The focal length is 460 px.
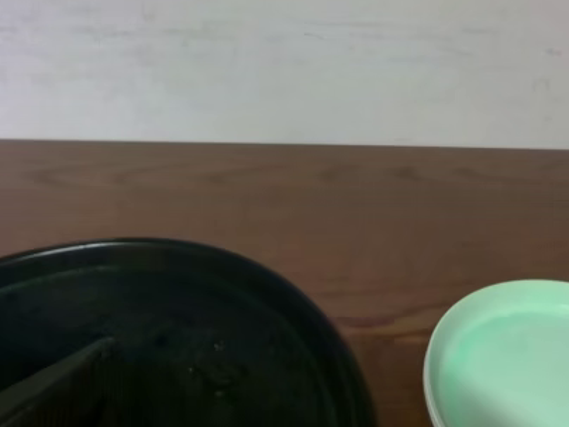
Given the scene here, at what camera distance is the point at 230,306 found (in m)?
0.347

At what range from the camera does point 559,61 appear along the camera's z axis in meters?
0.525

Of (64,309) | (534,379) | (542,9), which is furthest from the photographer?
(542,9)

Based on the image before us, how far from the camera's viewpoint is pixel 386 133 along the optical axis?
1.952 ft

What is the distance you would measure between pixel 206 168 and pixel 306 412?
1.151 feet

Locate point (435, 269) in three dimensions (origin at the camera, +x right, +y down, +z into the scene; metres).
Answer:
(0.131, 0.049, 0.380)

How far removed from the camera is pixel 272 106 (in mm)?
590

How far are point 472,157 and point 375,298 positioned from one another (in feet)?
1.017

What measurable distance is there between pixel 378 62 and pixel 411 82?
0.164 ft

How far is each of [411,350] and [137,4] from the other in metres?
0.481

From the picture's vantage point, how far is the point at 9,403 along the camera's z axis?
2.86 inches

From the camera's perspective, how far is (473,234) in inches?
16.58

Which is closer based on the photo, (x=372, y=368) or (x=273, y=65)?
(x=372, y=368)

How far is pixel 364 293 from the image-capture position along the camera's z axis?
0.359m

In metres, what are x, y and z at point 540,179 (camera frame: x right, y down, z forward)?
(0.307, -0.041, 0.512)

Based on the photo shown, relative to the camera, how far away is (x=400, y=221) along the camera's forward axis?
0.445 meters

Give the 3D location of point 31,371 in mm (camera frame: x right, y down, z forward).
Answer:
(-157, 99, 309)

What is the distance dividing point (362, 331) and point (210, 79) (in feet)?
1.269

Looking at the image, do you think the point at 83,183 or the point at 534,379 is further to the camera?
the point at 83,183

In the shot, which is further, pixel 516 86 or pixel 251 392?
pixel 516 86

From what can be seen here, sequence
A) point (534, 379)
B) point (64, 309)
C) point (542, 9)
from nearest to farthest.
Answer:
point (534, 379)
point (64, 309)
point (542, 9)

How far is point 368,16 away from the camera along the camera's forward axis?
0.523 meters

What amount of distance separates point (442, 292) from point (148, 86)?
439mm
